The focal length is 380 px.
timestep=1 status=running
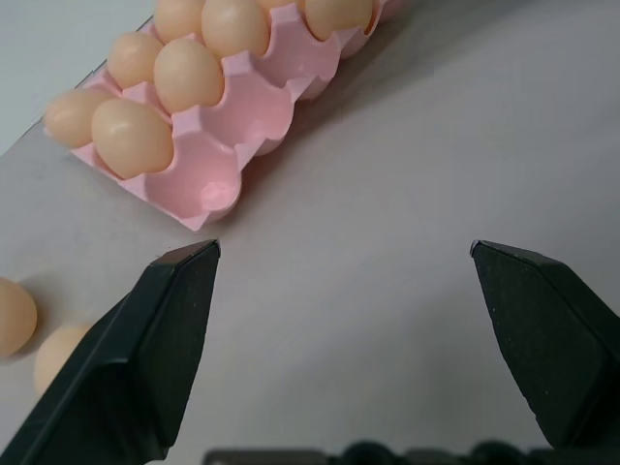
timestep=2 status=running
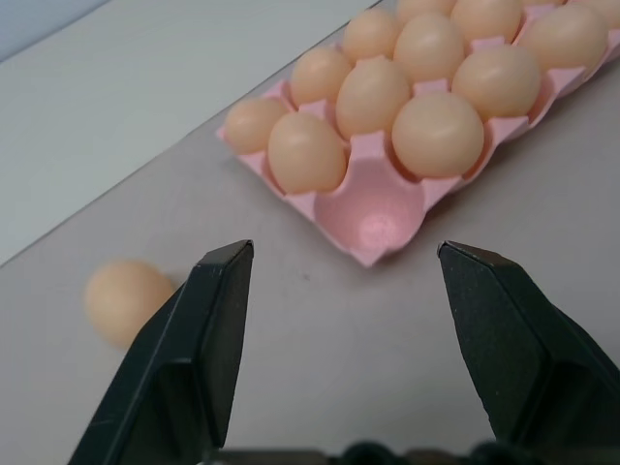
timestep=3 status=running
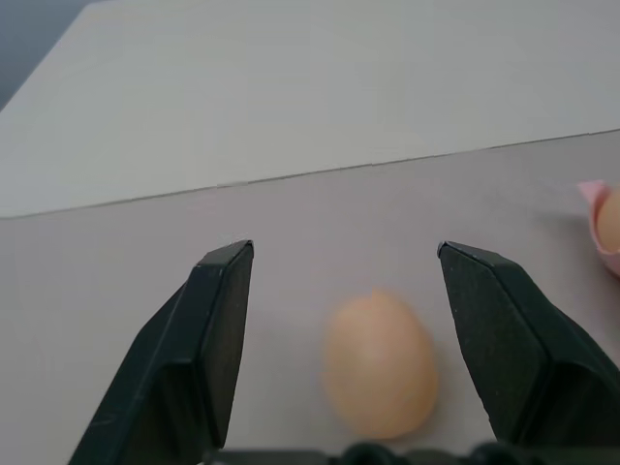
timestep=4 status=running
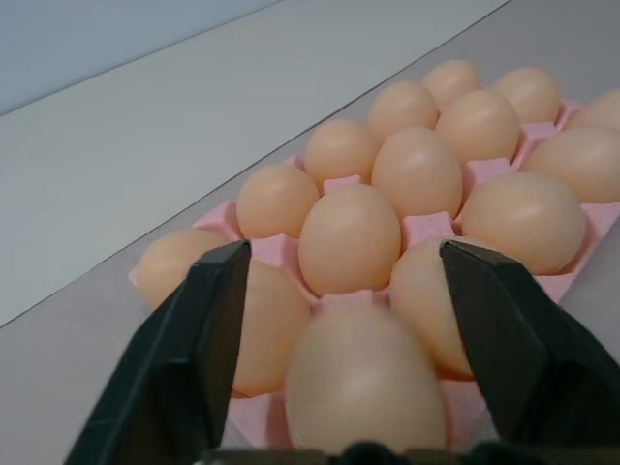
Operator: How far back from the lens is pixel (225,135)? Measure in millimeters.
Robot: 298
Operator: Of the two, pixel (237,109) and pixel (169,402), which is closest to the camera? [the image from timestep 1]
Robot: pixel (169,402)
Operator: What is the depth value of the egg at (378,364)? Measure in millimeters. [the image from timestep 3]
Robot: 115
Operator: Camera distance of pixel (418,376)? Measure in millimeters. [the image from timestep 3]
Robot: 114
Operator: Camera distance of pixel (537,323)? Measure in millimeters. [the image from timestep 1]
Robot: 76
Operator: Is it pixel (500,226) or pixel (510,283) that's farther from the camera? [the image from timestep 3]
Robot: pixel (500,226)
